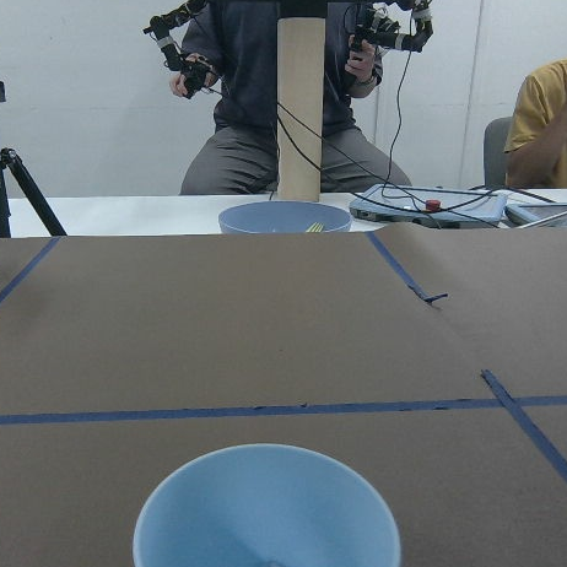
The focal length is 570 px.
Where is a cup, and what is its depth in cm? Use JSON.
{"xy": [266, 516], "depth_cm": 20.6}
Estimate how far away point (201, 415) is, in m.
0.366
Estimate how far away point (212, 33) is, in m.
1.714
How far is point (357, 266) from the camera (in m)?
0.624
